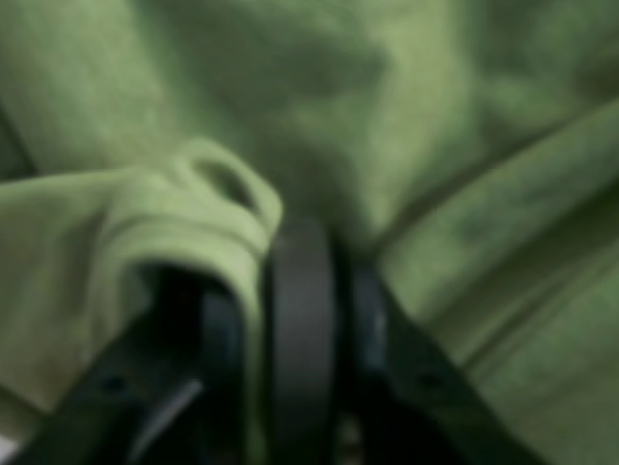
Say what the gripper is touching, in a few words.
Green fabric.

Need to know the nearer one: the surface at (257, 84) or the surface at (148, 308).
surface at (148, 308)

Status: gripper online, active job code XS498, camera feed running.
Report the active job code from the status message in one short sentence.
The active job code is XS498.

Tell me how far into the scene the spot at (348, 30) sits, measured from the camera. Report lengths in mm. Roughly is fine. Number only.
129

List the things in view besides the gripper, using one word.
Fabric

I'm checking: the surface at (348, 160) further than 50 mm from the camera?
Yep.

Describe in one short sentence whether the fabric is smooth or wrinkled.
The fabric is wrinkled and bunched up.

